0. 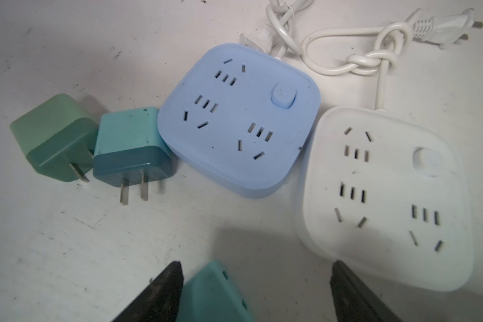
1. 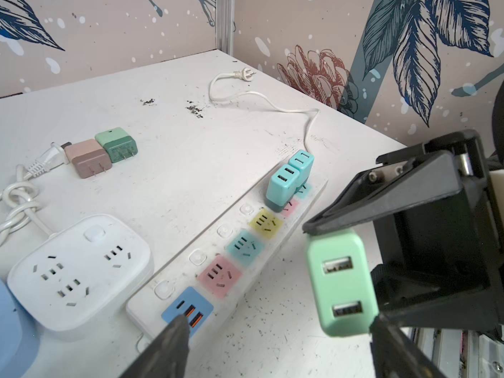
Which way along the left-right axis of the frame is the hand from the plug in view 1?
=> Left
